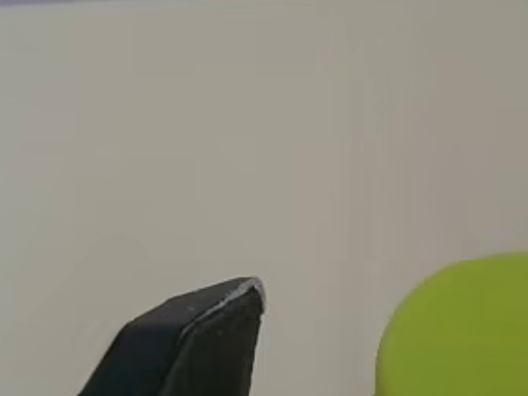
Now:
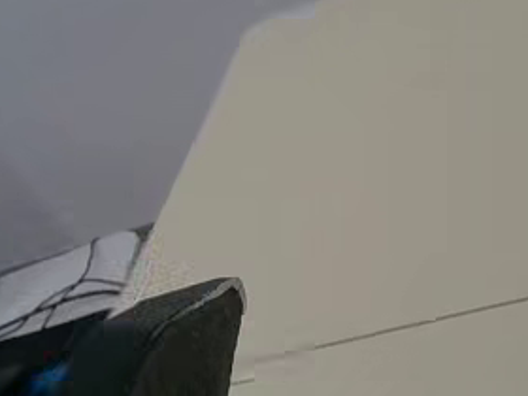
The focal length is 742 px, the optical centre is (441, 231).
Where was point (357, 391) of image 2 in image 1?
out of view
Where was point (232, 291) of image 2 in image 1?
on the gripper
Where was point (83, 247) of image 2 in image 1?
out of view
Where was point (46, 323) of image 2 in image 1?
out of view
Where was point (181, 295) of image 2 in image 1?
on the gripper
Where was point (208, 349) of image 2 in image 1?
on the gripper
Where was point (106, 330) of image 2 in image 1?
on the gripper
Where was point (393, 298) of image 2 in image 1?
out of view
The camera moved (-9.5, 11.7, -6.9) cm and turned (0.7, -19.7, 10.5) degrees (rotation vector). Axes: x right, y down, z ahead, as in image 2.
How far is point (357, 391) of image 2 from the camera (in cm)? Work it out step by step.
Match in image 1: out of view, so can't triangulate
Estimated depth ≈ 28.3 cm
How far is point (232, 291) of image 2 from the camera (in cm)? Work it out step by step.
Match in image 1: it moves with the camera, so can't triangulate
Estimated depth ≈ 9.7 cm
